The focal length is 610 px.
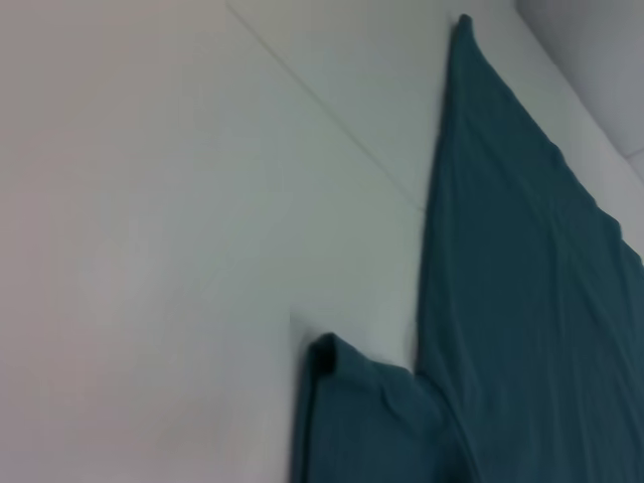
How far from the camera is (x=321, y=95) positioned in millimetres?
352

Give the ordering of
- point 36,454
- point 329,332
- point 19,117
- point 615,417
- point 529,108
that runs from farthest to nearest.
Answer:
point 529,108 > point 615,417 > point 329,332 > point 19,117 > point 36,454

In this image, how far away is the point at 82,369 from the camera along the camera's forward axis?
0.585 feet

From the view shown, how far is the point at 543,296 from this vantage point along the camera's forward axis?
18.51 inches

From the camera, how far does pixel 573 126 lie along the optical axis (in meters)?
0.79

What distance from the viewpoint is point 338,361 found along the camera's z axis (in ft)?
0.81

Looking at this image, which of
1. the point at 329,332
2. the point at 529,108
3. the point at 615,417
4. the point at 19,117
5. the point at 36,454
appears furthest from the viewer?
the point at 529,108

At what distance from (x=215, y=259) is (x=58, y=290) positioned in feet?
0.21

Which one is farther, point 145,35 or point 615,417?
point 615,417

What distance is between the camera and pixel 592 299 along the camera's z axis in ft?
1.76

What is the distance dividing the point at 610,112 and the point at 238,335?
849 mm

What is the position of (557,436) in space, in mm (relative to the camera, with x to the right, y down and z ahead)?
(150, 118, 384)

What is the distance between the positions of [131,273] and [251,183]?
83 millimetres

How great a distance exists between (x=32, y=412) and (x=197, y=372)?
5.6 centimetres

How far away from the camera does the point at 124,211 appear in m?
0.21

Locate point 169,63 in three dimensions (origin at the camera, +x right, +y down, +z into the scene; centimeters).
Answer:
(-6.2, -7.8, 26.4)

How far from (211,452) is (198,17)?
7.90 inches

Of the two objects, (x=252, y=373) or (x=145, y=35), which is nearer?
(x=252, y=373)

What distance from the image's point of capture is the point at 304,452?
0.23 meters

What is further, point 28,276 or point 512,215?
point 512,215

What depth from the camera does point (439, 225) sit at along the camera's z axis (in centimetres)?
38.8

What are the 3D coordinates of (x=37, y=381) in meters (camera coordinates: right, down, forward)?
(-0.075, 0.037, 0.168)

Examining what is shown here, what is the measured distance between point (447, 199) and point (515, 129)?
0.22 meters
